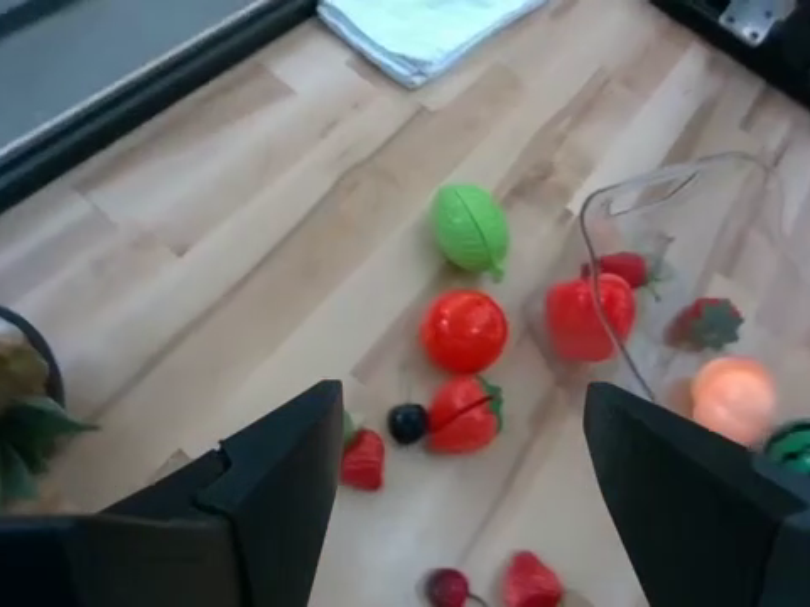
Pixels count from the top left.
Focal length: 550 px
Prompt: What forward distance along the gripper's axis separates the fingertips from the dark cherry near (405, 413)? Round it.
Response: Roughly 18 cm.

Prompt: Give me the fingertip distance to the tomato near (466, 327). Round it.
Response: Roughly 22 cm.

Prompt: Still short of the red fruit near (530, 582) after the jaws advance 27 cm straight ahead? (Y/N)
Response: N.

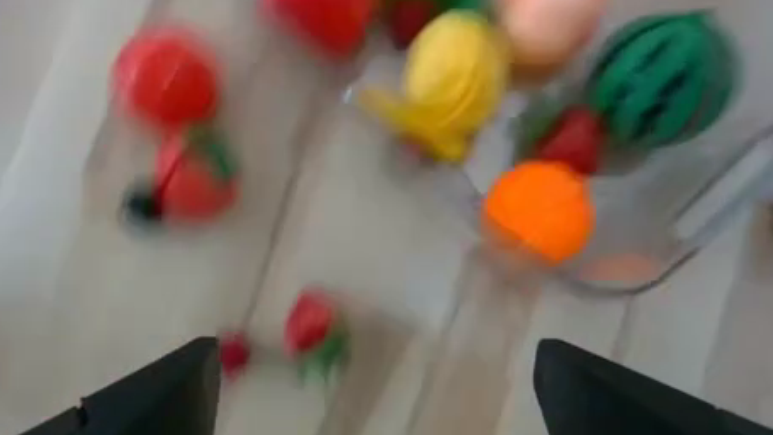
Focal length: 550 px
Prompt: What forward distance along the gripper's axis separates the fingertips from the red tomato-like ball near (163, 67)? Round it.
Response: Roughly 20 cm.

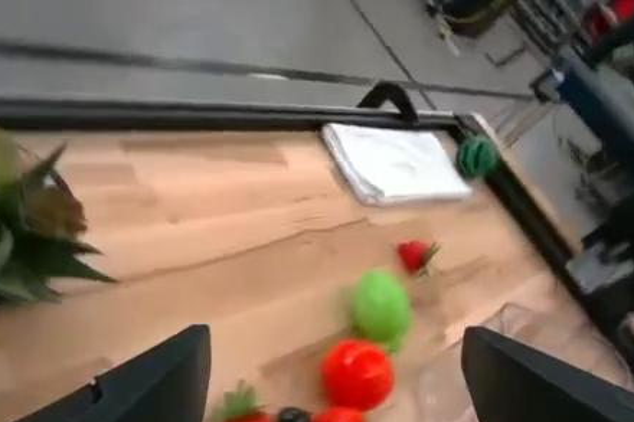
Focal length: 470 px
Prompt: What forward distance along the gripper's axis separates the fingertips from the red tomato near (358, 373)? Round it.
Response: Roughly 18 cm.

